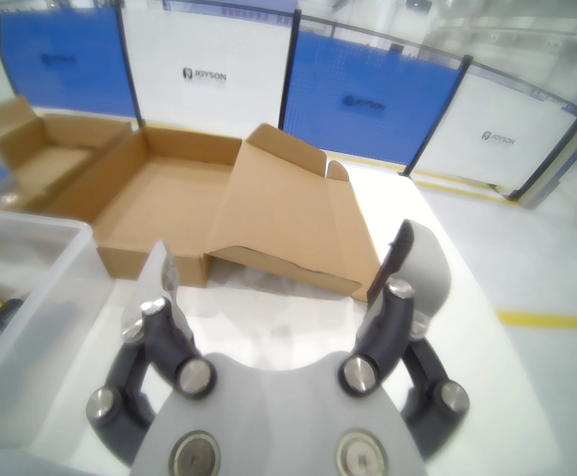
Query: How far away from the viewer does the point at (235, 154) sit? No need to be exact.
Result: approx. 48 centimetres
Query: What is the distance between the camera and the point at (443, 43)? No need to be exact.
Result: approx. 169 centimetres
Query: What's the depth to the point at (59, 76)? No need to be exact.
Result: approx. 199 centimetres
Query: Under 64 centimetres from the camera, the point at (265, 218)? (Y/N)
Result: Y
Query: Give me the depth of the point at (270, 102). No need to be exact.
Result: approx. 208 centimetres
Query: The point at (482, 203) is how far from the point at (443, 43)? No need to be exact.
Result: approx. 177 centimetres
